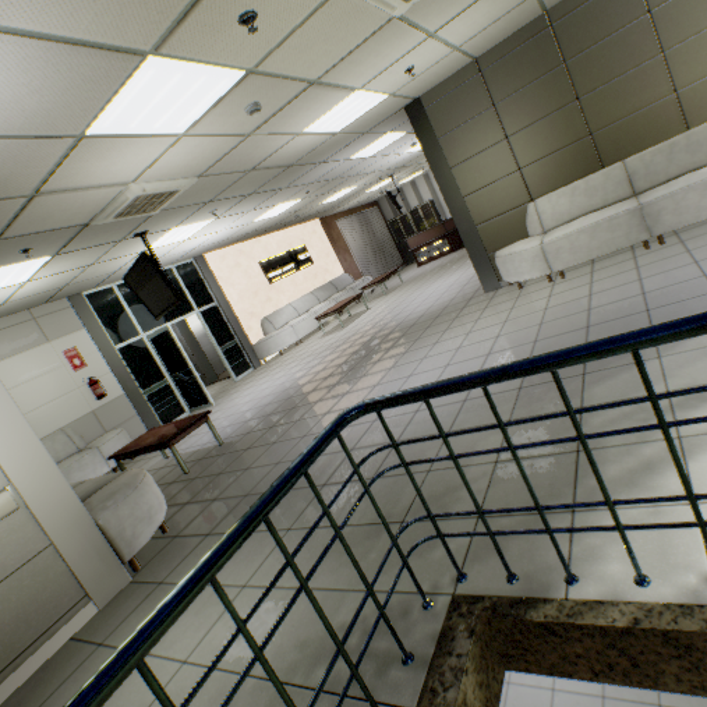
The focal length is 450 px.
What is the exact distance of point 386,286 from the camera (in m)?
16.1

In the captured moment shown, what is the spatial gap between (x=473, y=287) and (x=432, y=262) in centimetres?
822

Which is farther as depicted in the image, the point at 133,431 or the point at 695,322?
the point at 133,431

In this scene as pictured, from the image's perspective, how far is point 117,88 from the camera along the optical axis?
3009 millimetres

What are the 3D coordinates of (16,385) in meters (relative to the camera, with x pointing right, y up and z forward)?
(-5.81, -0.52, 7.87)

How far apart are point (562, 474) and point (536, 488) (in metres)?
0.17

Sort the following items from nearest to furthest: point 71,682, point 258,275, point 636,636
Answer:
1. point 636,636
2. point 71,682
3. point 258,275

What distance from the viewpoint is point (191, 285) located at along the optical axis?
443 inches

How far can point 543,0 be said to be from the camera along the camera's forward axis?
16.9 feet

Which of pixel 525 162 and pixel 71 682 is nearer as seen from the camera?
pixel 71 682

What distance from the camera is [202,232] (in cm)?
891

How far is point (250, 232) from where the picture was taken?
38.5 ft

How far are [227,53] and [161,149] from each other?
1.45 metres

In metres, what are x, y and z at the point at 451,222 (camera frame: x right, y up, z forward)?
(3.54, 4.78, 15.83)

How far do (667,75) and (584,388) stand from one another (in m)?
4.84

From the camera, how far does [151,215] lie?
6248 millimetres

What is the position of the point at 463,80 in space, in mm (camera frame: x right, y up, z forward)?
(1629, 4048, 6348)

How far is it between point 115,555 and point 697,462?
4.11 metres

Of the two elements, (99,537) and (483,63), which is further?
(483,63)

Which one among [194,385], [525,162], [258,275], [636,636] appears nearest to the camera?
[636,636]

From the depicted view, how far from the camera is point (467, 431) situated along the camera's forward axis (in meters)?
1.80

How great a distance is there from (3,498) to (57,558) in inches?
24.2

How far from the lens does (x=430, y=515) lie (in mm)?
2075
